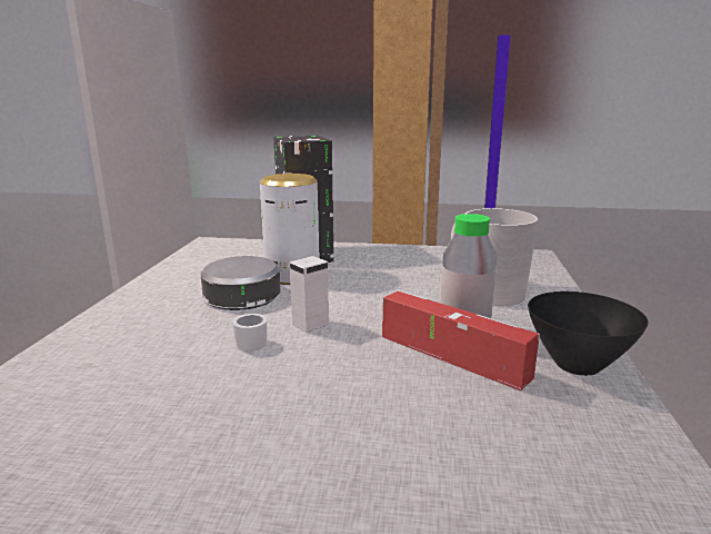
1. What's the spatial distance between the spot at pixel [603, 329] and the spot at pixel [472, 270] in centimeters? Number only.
12
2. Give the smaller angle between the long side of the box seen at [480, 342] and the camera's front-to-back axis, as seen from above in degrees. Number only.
48
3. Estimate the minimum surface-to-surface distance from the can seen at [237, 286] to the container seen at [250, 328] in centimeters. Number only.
6
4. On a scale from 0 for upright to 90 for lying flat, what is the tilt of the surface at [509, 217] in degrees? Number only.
1
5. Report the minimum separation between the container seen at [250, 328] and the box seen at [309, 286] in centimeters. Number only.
4
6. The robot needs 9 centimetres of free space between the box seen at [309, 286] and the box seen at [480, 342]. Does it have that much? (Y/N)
N
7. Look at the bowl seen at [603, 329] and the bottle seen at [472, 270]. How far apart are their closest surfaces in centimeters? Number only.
4
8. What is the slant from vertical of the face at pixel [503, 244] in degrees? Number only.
1
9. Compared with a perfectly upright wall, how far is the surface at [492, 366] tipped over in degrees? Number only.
0
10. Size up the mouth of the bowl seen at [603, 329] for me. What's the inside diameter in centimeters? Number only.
9
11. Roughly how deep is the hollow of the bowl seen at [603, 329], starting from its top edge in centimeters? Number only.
4
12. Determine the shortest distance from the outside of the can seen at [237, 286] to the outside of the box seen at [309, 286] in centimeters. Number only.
6
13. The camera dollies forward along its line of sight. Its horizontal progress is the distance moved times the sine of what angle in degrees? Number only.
71
